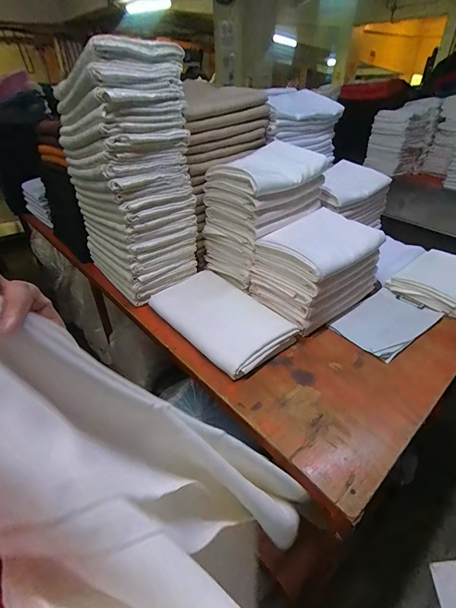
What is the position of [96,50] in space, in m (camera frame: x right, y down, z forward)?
(-0.302, -0.583, 0.726)

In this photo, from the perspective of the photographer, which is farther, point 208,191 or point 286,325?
point 208,191

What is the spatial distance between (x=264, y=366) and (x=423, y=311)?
61.4cm

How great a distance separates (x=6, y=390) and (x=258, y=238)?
913mm

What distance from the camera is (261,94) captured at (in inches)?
45.80

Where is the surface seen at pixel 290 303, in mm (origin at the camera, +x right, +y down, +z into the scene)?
(192, -2, 976)

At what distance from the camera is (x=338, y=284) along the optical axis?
978 millimetres

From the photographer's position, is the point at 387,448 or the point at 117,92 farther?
the point at 117,92

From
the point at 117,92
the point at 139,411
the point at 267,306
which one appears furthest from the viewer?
the point at 267,306

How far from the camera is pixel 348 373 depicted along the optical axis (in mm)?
857

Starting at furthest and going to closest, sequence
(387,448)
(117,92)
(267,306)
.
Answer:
(267,306) → (117,92) → (387,448)

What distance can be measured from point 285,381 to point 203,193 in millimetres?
711

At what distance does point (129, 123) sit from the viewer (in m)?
0.860

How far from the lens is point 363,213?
53.57 inches

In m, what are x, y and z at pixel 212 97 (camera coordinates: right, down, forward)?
(-0.049, -0.663, 1.016)

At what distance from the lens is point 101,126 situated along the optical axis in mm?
804

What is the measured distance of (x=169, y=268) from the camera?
1.113 metres

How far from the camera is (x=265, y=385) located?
82.4 centimetres

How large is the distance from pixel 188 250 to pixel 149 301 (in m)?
0.229

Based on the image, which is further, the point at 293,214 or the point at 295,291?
the point at 293,214

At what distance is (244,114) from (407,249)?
86.7cm

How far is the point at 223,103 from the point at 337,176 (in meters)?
0.601

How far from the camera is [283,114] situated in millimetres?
1225
